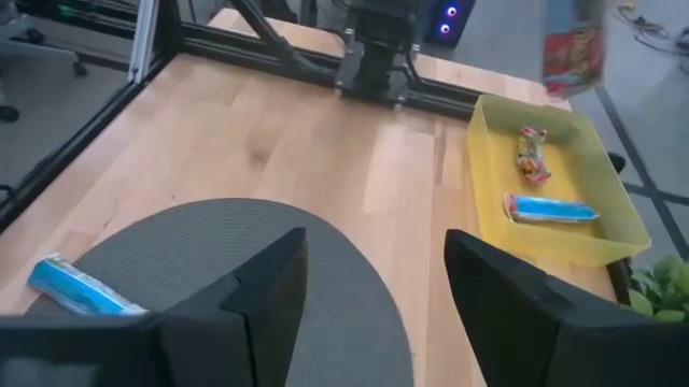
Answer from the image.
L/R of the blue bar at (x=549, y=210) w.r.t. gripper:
right
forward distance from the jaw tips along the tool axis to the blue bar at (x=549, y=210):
33.5cm
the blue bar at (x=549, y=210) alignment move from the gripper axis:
right by 26.7cm and down by 13.1cm
